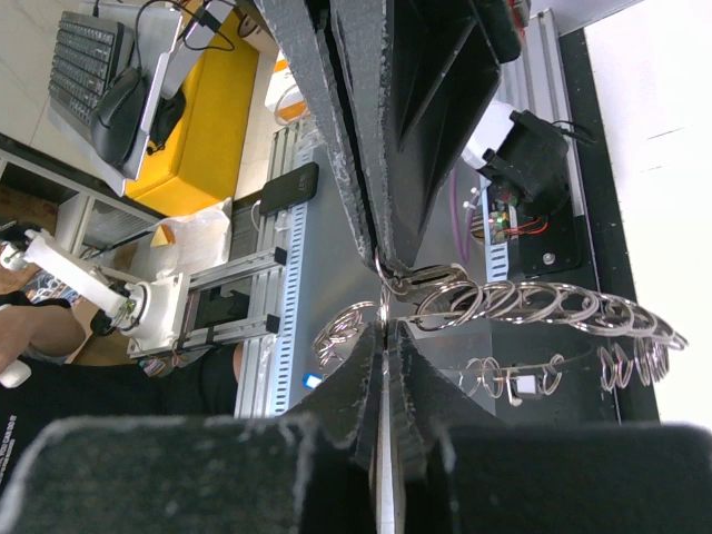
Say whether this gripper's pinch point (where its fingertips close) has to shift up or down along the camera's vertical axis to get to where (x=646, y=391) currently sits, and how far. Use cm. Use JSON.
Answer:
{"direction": "down", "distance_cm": 10.3}

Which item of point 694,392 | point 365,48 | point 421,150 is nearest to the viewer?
point 365,48

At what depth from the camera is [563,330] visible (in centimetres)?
51.6

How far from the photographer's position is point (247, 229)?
243.3 cm

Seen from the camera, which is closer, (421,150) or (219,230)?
(421,150)

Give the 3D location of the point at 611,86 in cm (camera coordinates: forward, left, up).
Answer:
(58.6, -32.5, 23.0)

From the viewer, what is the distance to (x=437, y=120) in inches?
6.21

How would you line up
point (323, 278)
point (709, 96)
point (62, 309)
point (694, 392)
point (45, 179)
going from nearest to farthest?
point (694, 392), point (709, 96), point (323, 278), point (62, 309), point (45, 179)

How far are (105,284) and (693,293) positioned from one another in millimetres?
965

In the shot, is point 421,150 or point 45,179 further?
point 45,179

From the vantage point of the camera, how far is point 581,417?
1.558ft

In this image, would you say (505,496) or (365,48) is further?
(365,48)

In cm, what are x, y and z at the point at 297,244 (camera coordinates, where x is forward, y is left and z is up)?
(86.5, 10.2, 4.0)

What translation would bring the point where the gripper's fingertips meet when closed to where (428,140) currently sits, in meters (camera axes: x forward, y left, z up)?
(0.006, -0.014, 0.060)

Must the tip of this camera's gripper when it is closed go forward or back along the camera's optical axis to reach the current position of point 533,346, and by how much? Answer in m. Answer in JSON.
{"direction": "forward", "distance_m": 0.383}

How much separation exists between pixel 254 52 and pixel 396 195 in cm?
309.9

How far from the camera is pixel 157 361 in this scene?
1077mm

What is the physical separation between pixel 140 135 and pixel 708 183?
0.597 m

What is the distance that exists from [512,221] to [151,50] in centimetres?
45.2

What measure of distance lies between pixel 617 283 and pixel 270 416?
0.535 m

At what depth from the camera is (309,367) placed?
2.439 ft

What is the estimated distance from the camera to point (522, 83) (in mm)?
676

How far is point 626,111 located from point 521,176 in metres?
0.199

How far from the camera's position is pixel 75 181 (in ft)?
8.015

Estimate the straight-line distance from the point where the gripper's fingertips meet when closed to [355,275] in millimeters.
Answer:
601

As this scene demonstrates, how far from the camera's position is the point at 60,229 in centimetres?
268.8

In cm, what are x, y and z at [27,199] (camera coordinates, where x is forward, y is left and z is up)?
(260.4, 169.9, 34.8)
